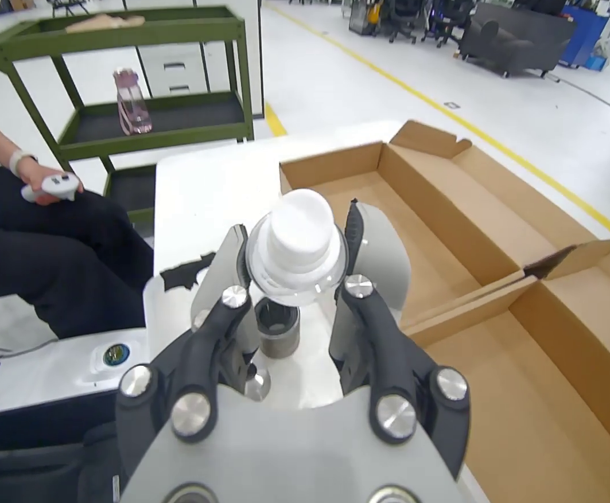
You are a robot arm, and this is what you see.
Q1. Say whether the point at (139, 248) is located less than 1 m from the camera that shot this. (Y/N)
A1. Y

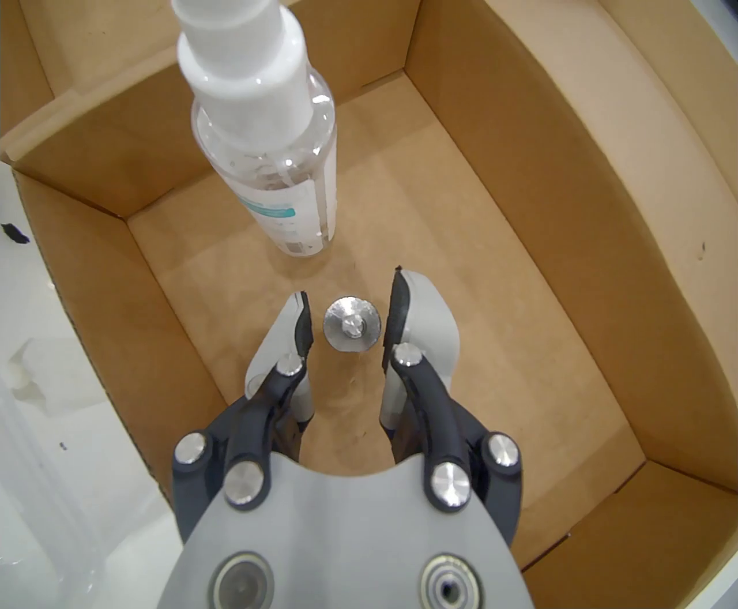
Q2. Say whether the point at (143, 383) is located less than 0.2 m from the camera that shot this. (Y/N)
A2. Y

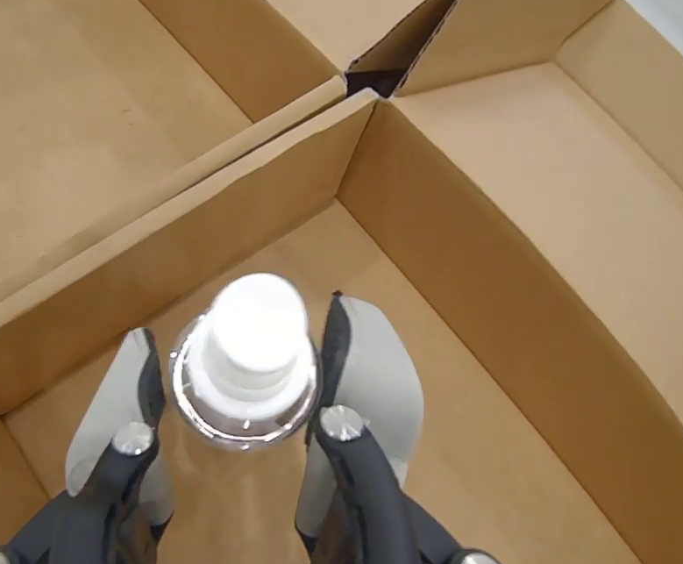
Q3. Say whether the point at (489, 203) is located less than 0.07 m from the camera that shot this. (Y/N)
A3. N

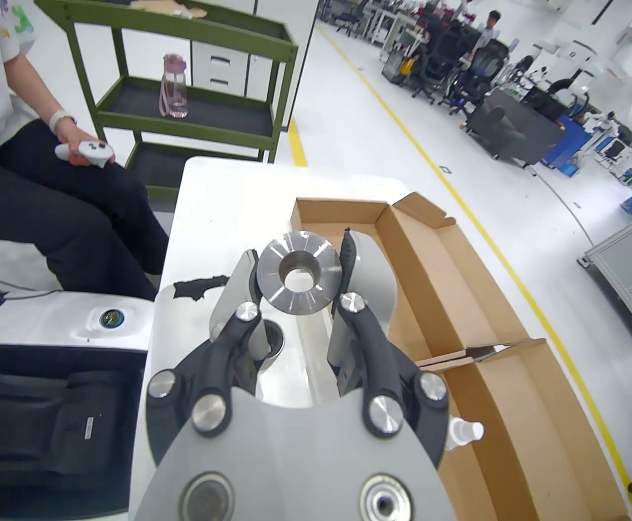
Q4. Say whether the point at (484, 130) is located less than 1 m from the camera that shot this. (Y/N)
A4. N

